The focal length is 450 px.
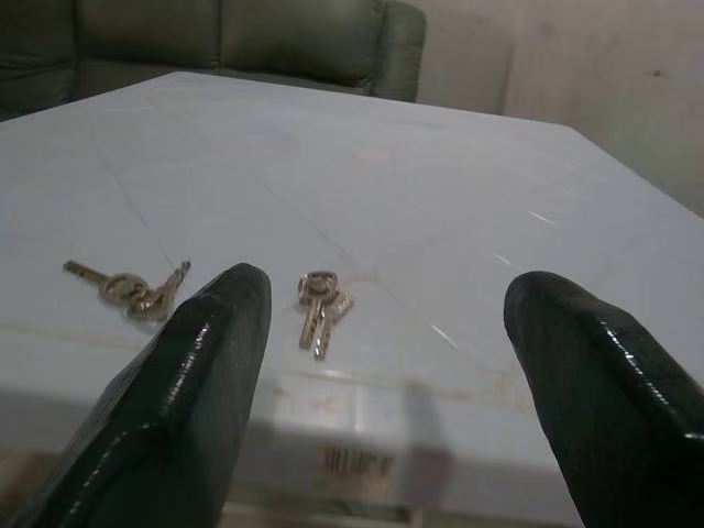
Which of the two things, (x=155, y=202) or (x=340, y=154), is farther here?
(x=340, y=154)

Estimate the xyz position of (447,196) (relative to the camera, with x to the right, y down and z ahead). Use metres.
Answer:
(0.096, -0.064, 0.442)

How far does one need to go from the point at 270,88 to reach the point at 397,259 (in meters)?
0.61

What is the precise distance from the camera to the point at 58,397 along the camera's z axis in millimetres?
183

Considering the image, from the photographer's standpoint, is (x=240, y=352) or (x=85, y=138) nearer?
(x=240, y=352)

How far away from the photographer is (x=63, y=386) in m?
0.19

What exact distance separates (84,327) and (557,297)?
21.7 centimetres

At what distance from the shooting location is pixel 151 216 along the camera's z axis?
1.072 ft

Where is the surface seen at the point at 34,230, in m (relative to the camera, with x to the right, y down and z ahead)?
(-0.205, -0.020, 0.289)

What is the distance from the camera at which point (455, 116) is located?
0.81m

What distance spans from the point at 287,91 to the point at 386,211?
513mm

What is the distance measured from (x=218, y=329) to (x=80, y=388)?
0.16 m

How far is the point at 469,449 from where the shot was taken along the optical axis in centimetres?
18.3

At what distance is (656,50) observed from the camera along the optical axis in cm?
84.6

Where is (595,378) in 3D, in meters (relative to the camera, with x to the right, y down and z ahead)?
(0.038, 0.018, 0.068)

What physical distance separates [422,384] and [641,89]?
3.061 ft

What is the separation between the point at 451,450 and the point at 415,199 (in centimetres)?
27.6

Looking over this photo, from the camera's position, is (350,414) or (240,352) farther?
(350,414)

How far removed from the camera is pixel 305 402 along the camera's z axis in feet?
0.64

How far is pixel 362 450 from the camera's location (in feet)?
0.59

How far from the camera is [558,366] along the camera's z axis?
7.9 centimetres

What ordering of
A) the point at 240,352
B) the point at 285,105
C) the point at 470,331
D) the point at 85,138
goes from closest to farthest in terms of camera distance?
the point at 240,352
the point at 470,331
the point at 85,138
the point at 285,105

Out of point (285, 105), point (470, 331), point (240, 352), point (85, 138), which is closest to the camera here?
point (240, 352)
